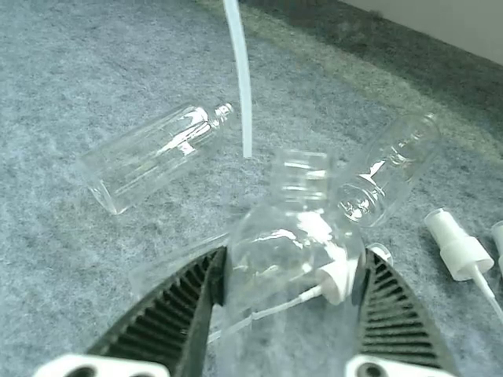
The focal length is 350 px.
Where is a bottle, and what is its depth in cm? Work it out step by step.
Position in the image: (126, 169)
Endpoints: (91, 190), (232, 114)
Size in pixels = sqrt((232 - 91)^2 + (190 - 114)^2) = 160 px
True size: about 12.3 cm
Distance = focal length * true size / size in pixels = 350 * 12.3 / 160 = 26.9 cm
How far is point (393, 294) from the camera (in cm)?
10.0
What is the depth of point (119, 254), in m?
0.207
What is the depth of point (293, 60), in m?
0.355
